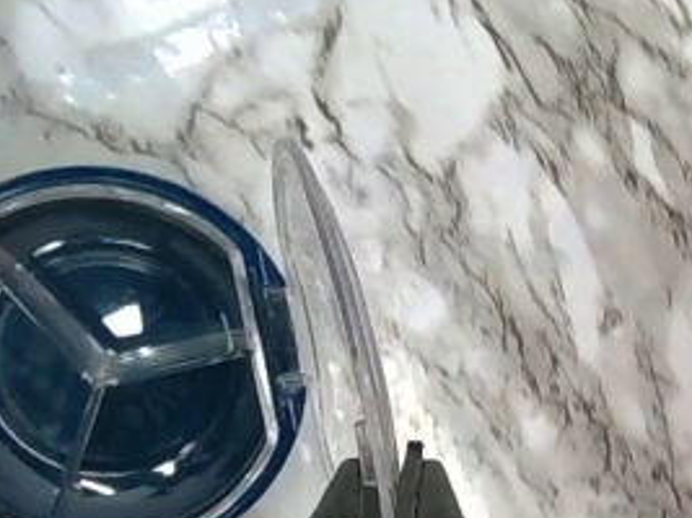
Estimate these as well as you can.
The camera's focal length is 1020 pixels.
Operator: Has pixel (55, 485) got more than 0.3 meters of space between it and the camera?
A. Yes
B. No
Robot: B
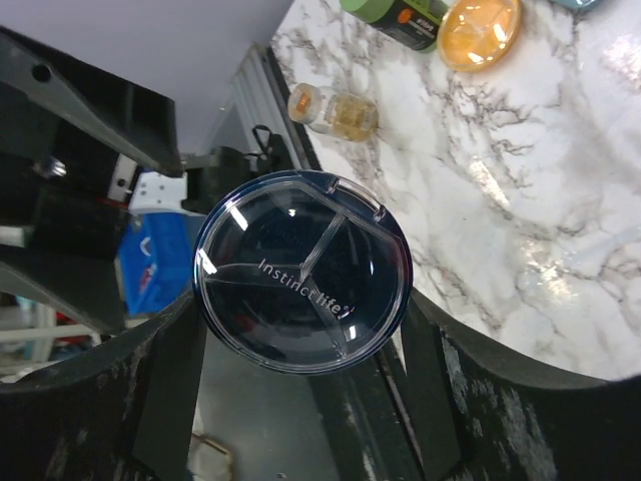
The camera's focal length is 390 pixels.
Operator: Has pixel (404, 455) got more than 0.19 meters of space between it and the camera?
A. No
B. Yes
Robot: B
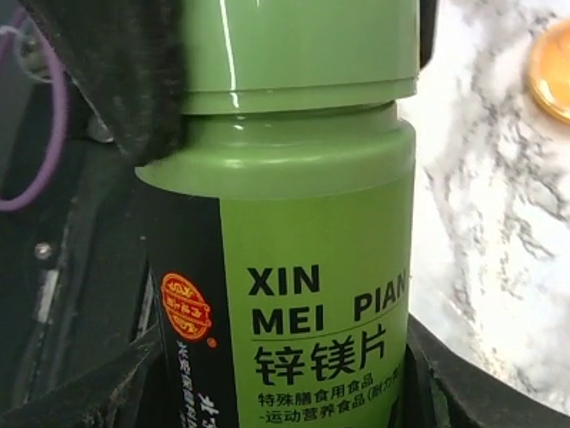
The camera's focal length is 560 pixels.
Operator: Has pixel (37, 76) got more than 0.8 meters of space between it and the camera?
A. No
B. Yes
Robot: A
